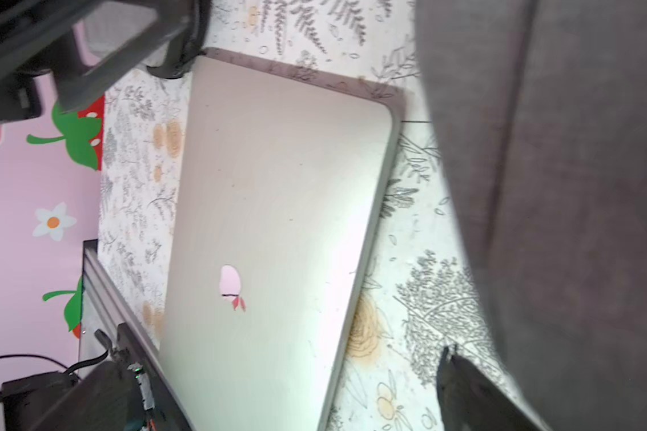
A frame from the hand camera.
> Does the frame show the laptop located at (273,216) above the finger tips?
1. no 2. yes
2
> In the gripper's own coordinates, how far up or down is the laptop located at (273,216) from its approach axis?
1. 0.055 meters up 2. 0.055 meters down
2
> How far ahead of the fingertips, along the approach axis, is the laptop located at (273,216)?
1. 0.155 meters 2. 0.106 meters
1
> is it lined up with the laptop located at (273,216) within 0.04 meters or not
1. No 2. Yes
1
